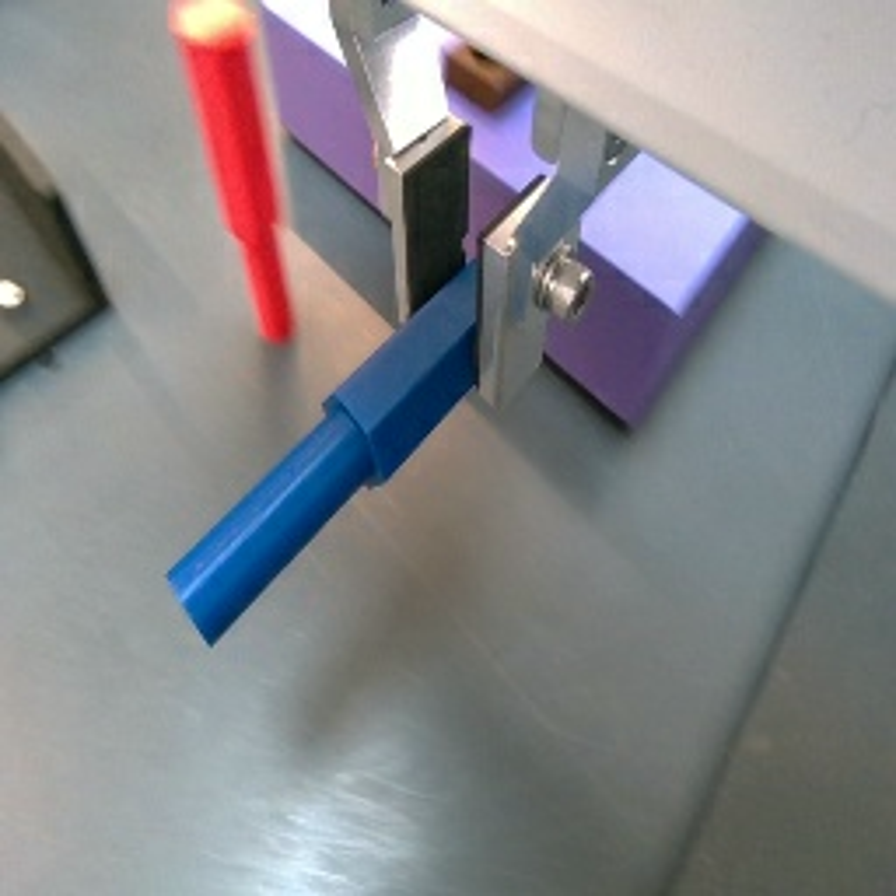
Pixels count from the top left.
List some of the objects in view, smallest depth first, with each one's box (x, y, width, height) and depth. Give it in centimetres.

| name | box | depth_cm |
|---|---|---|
| red plastic peg | [168, 0, 126, 343] | 15.9 |
| purple block | [262, 0, 501, 424] | 19.5 |
| black metal bracket | [0, 116, 105, 262] | 24.3 |

